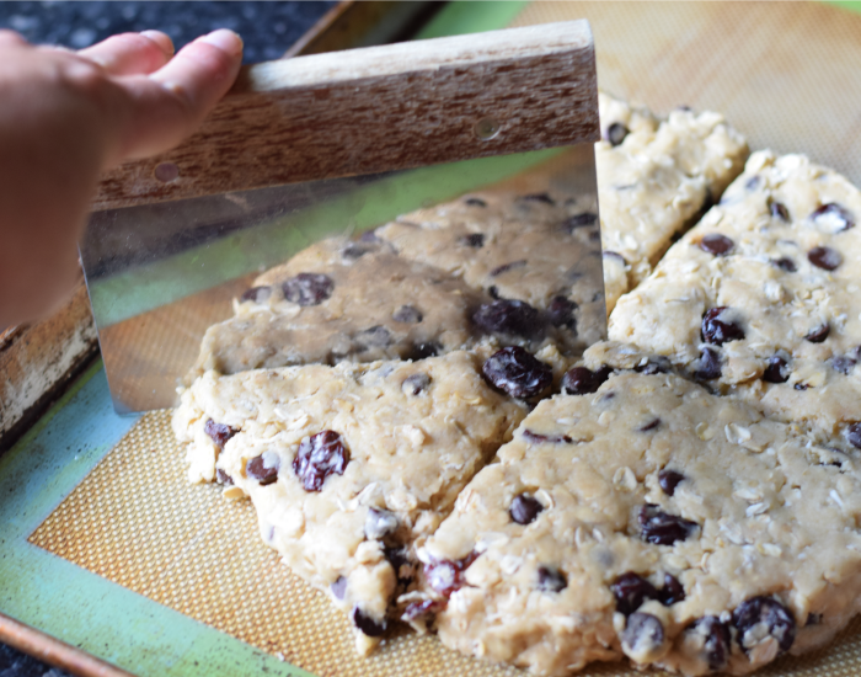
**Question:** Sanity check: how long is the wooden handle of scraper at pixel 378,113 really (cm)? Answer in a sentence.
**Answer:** Along its longest axis, the wooden handle of scraper at pixel 378,113 measures 14.2 cm.

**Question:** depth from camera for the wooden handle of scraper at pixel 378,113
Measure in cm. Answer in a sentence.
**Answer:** Seen from the camera, the wooden handle of scraper at pixel 378,113 lies at a depth of 35.6 cm.

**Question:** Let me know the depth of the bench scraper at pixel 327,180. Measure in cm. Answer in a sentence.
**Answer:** The bench scraper at pixel 327,180 lies at roughly 36.6 cm from the camera.

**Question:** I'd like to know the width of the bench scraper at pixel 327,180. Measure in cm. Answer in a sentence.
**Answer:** The span of the bench scraper at pixel 327,180 from edge to edge is 16.1 cm.

